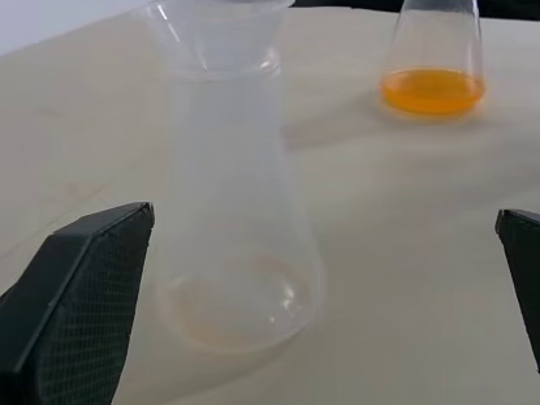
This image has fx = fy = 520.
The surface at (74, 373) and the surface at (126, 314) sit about 2.0 cm from each other.
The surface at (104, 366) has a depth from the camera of 7.7 cm.
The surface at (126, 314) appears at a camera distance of 8.7 cm.
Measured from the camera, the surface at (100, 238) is 7.7 cm away.
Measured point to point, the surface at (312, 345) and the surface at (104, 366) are 17.1 cm apart.
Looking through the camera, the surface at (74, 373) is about 6.7 cm away.
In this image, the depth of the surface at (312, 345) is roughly 23.7 cm.
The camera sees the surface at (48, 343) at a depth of 6.1 cm.
